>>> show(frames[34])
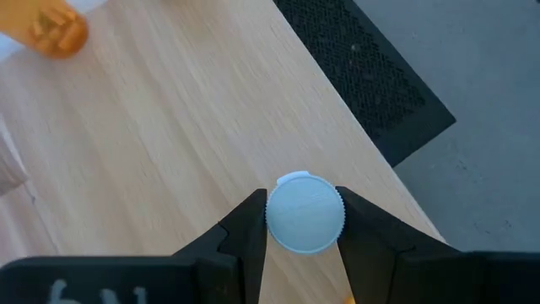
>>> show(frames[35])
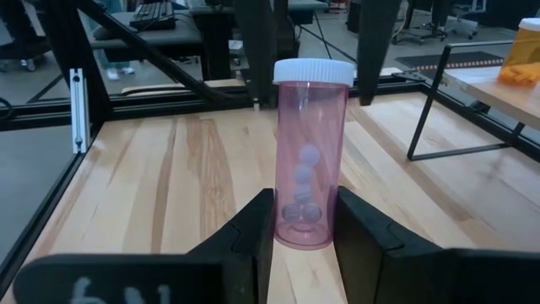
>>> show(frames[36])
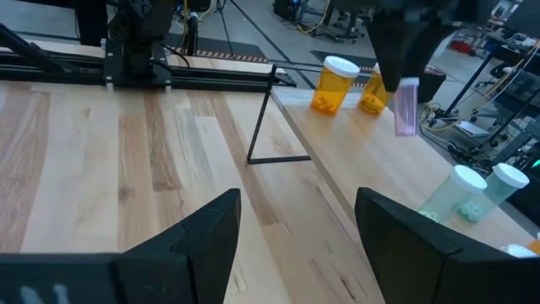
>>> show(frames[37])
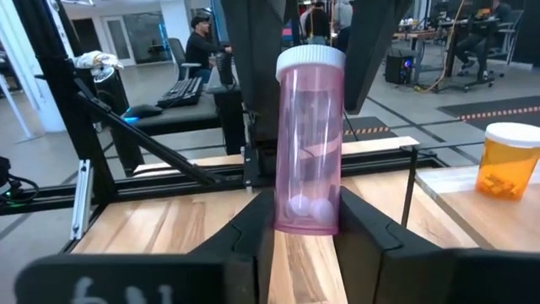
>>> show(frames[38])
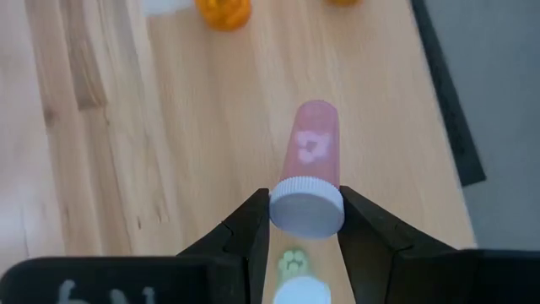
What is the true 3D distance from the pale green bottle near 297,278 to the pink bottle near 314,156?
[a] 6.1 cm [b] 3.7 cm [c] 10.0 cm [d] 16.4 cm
a

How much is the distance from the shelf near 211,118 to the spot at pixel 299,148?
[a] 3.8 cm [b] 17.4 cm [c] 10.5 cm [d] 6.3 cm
c

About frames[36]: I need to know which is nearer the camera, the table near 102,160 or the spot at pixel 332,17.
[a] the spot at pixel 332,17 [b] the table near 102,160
b

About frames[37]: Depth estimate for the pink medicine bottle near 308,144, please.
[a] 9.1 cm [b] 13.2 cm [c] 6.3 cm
a

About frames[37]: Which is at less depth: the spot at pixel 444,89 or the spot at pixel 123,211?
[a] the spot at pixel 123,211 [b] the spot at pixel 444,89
a

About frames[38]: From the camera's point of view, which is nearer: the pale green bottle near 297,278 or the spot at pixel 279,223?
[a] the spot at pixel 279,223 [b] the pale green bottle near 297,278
a

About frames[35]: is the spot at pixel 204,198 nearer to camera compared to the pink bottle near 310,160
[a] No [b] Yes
a

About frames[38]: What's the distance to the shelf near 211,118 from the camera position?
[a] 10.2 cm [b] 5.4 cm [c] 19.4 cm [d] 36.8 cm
c

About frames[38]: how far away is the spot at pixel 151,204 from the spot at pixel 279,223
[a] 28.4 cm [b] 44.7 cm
a

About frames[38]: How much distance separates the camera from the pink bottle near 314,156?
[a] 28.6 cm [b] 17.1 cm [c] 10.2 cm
c

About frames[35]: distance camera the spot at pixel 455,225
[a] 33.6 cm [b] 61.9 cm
a

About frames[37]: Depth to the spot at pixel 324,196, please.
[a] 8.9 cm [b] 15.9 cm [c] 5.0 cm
a

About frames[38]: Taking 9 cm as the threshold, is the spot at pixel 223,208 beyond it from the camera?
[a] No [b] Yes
b

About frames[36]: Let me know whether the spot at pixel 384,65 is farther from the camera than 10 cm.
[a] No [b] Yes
b

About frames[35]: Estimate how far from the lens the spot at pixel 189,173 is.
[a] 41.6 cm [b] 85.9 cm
a

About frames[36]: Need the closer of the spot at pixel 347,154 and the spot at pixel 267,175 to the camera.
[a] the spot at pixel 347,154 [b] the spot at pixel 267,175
a

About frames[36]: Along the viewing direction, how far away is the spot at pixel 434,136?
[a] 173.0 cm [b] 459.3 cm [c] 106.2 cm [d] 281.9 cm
d

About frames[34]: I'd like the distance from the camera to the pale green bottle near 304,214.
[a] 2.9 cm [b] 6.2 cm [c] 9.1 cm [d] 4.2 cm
c

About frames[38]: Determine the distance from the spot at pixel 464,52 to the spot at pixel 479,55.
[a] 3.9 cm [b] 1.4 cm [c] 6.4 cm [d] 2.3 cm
c

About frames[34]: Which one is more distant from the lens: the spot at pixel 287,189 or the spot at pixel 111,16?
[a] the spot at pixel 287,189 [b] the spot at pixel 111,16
b

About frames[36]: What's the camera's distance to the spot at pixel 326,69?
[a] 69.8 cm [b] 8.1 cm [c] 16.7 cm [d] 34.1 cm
d

